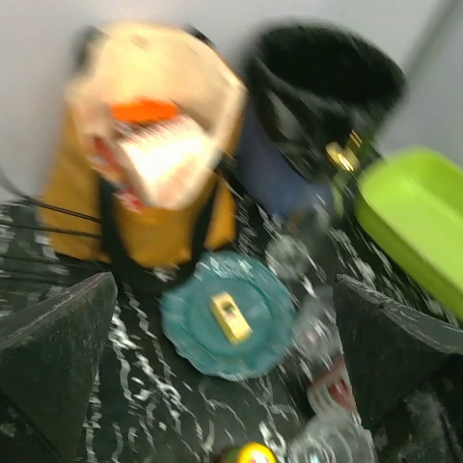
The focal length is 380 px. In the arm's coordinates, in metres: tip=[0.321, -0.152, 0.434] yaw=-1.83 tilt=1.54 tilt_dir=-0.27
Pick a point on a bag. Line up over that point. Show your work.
Bag: pixel (146, 238)
Going straight down, the gripper lands at: (167, 454)
Error right in the image ~ -0.055 m
Error up in the image ~ 0.200 m
Image right, in the arm's axes = (cos(yaw), sin(yaw)) = (cos(-1.83), sin(-1.83)) = (-0.256, -0.967)
Image up, in the arm's axes = (-sin(yaw), cos(yaw)) = (0.967, -0.256)
Move = error right * image right + error up * image up = -0.055 * (-0.256, -0.967) + 0.200 * (0.967, -0.256) = (0.207, 0.002) m
Goal = tip + move = (0.321, -0.152) + (0.207, 0.002) = (0.528, -0.150) m
Length of the move = sqrt(0.207**2 + 0.002**2) = 0.207 m
Lined up before the move (within 0.02 m)? 0.207 >= 0.02, so no
